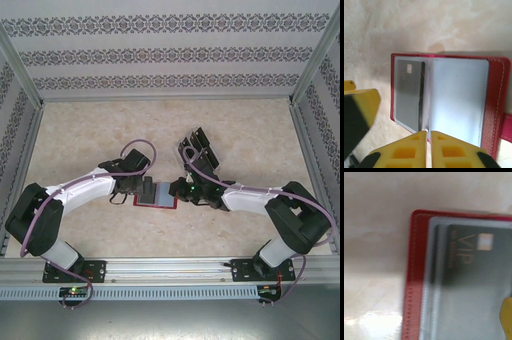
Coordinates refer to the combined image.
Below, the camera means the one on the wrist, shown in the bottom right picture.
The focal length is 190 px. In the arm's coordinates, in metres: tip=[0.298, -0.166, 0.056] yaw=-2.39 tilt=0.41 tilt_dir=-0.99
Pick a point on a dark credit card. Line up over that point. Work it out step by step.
Dark credit card: pixel (480, 283)
Where the gripper would land: (399, 279)
Error right in the image ≈ 0.057 m
Error up in the image ≈ -0.002 m
Image right, in the arm's axes = (cos(yaw), sin(yaw)) = (cos(-2.39), sin(-2.39)) = (-0.731, -0.683)
Image up, in the arm's axes = (-sin(yaw), cos(yaw)) = (0.683, -0.731)
Move = error right · image right + error up · image up = 0.057 · (-0.731, -0.683) + (-0.002) · (0.683, -0.731) = (-0.043, -0.037) m
New position = tip + move = (0.298, -0.166) + (-0.043, -0.037) = (0.255, -0.203) m
Distance to move = √((-0.043)² + (-0.037)²) = 0.057 m
Lined up to begin with (within 0.02 m)? 0.057 ≥ 0.02, so no
